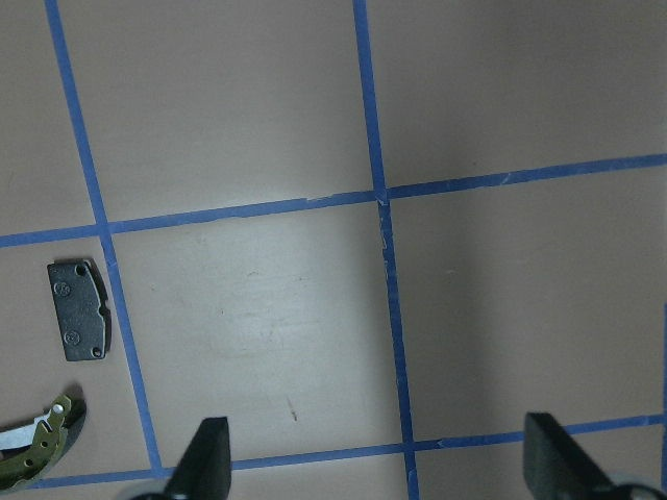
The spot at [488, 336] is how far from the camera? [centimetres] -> 43.1
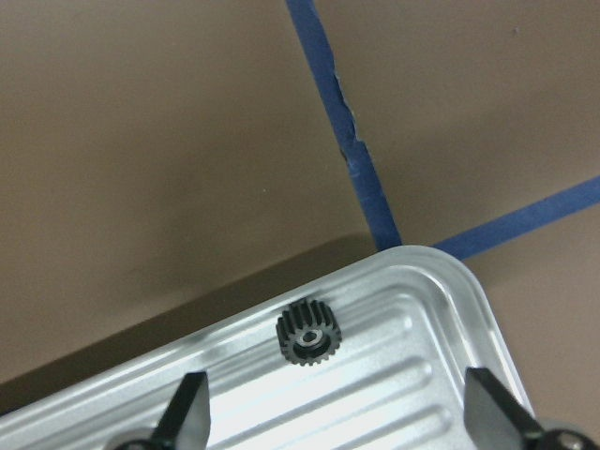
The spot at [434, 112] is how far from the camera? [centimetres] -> 16.9
